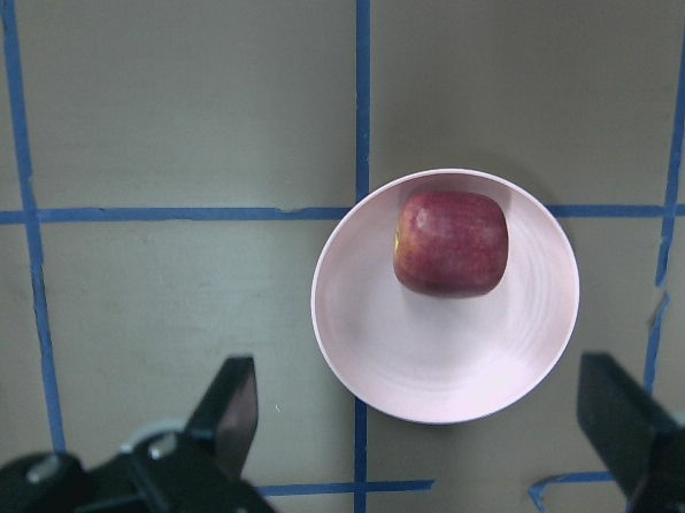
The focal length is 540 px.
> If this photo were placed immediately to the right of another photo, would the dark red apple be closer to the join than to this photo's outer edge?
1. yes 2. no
2
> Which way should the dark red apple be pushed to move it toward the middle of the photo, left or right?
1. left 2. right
1
